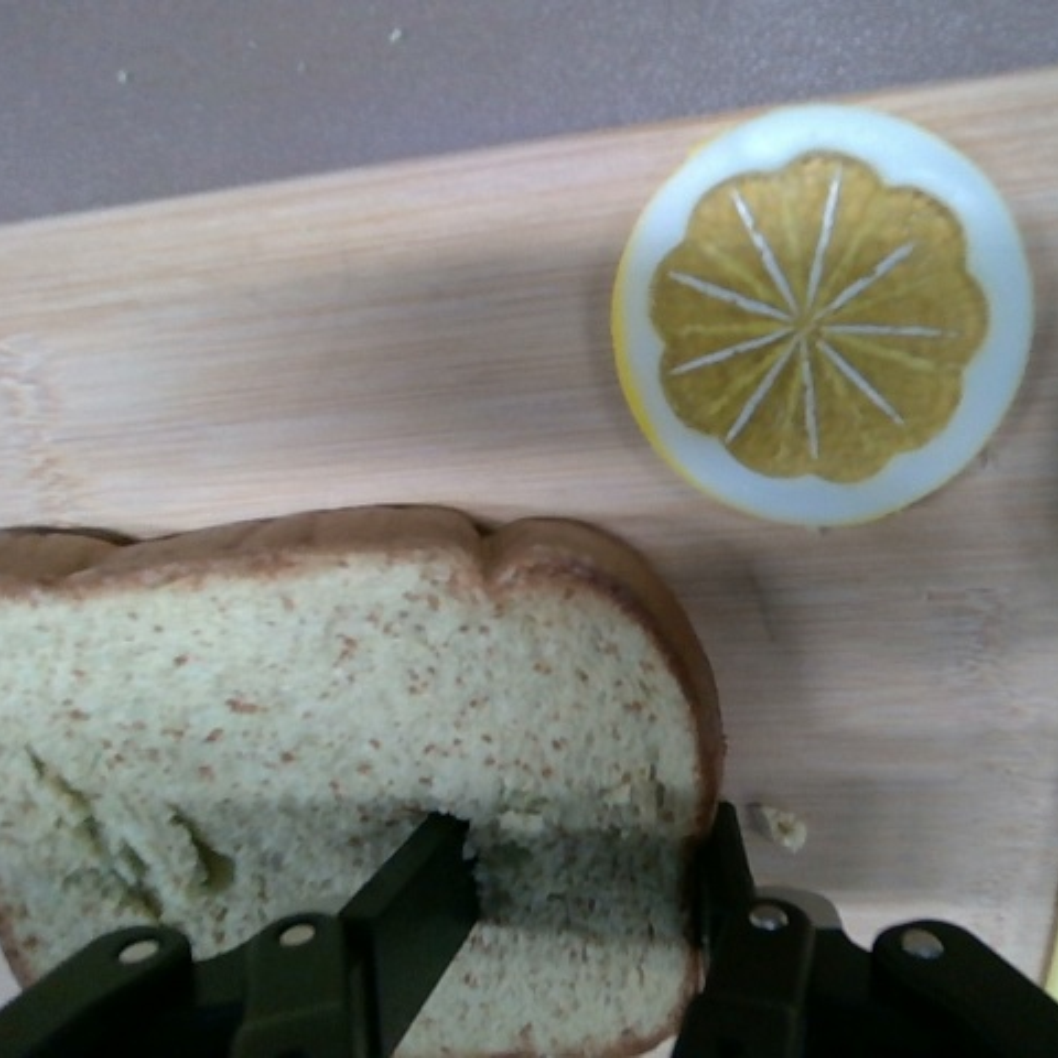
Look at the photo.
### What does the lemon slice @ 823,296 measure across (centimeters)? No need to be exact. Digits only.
6

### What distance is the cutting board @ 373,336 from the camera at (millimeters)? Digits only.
134

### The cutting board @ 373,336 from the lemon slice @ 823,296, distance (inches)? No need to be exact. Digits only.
3

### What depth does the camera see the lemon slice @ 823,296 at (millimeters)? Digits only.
119

